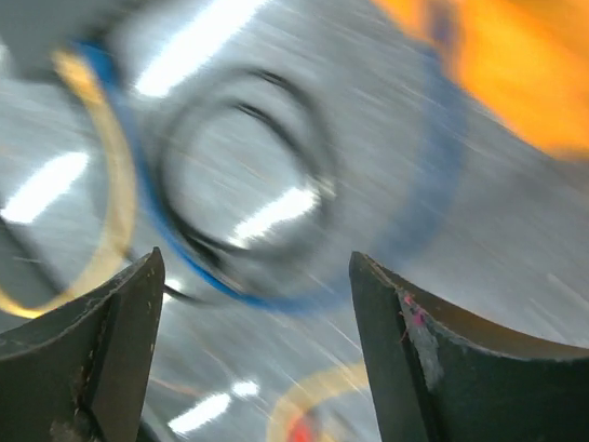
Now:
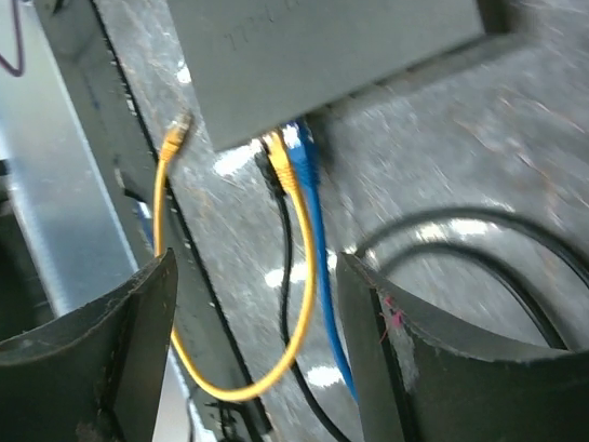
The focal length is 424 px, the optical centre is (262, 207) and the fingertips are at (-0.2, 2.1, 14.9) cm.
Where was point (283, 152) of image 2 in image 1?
[86, 68]
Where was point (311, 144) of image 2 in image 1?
[109, 57]
